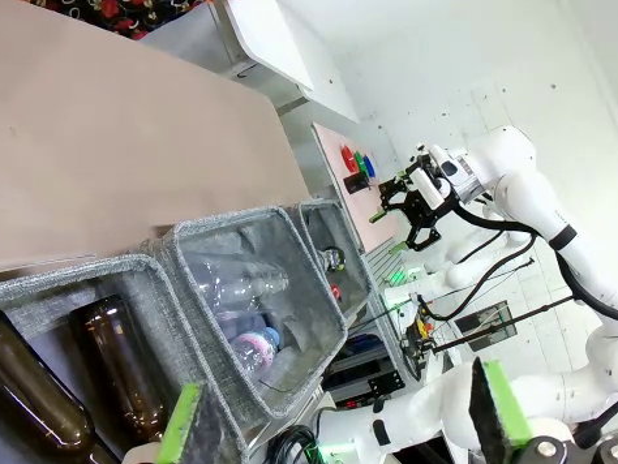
1. how far between point (64, 312) and point (505, 119)
(Unit: centimetres) No need to be exact. Digits only.
329
2. Give me the range from the camera to point (500, 107). (Unit: centimetres) No need to be exact. Digits only.
312
3. Quick one: depth of point (64, 312)? (Unit: centimetres) No need to be exact. Digits only.
37
4. Say which is nearer to the lens: point (91, 291) or point (335, 172).
point (91, 291)
5. Quick one: depth of point (505, 119)? (Unit: centimetres) No need to be exact. Digits only.
311
6. If you measured straight from point (91, 291) to point (335, 172) with a ruler, what would you get? (Unit: centimetres) No need to be exact. Digits only.
174
